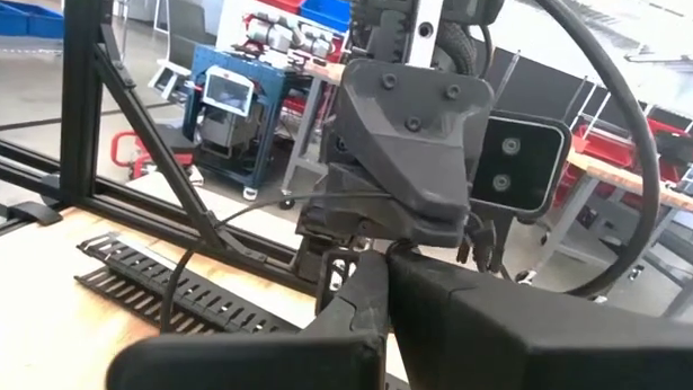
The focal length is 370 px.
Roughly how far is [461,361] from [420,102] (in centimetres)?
10.7

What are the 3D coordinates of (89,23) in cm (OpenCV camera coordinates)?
(-30.9, -20.7, 43.6)

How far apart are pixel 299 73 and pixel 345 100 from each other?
2472mm

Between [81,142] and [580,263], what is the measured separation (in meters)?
3.985

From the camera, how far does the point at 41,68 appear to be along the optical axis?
3.261 metres

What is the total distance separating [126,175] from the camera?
203.0cm

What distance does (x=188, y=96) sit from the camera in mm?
2355

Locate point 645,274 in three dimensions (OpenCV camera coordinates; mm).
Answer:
(3067, 815, 3616)

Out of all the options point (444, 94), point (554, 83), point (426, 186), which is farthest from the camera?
point (554, 83)

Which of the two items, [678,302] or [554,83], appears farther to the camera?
[554,83]

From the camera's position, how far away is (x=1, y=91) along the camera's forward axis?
2.552m

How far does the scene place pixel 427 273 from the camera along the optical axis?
75 millimetres

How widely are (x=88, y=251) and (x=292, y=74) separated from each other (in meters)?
2.167

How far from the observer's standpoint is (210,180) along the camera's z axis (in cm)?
249.2

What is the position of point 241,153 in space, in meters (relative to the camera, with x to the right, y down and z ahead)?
(-0.741, -0.291, 2.570)

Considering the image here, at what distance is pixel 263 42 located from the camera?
7.576ft

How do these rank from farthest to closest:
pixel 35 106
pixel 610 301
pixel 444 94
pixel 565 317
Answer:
pixel 610 301
pixel 35 106
pixel 444 94
pixel 565 317

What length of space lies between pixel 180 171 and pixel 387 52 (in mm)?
414

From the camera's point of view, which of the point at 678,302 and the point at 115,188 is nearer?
the point at 115,188

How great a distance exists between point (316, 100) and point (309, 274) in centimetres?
204.5

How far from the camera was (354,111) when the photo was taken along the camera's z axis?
0.140m

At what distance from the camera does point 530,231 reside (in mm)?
3701

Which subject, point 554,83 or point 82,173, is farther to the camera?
point 554,83
